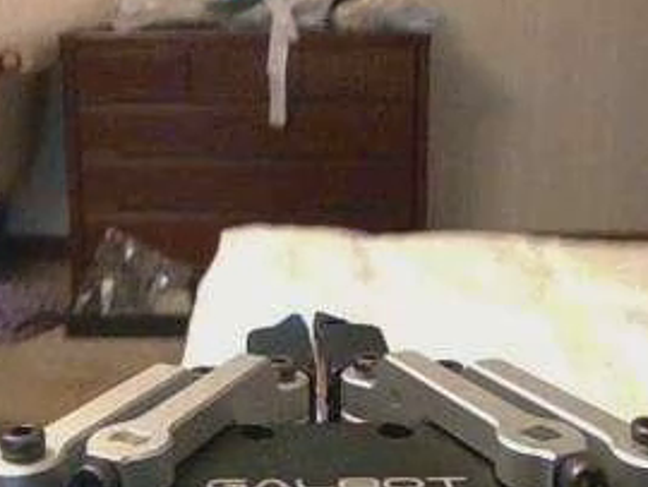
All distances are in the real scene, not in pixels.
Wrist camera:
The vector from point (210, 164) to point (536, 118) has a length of 1.3 meters.
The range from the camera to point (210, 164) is 3.0 meters.
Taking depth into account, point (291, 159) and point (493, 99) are 0.9 meters apart.
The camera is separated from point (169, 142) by 3.0 meters.
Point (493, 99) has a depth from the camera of 3.6 meters.
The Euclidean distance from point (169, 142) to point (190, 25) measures 0.4 meters.
